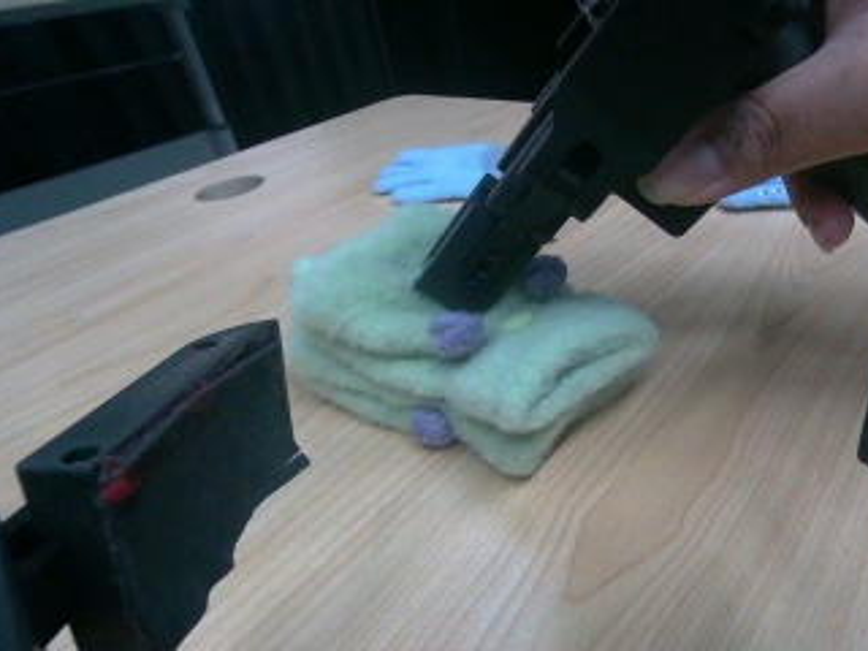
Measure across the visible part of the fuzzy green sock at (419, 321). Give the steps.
Actual span ≈ 11.2 cm
Endpoints: (294, 263), (602, 406)
Span in the image = √((602 - 294)² + (406 - 263)²) = 340 px
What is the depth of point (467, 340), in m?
0.170
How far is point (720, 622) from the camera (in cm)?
13.0
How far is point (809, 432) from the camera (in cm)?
17.3
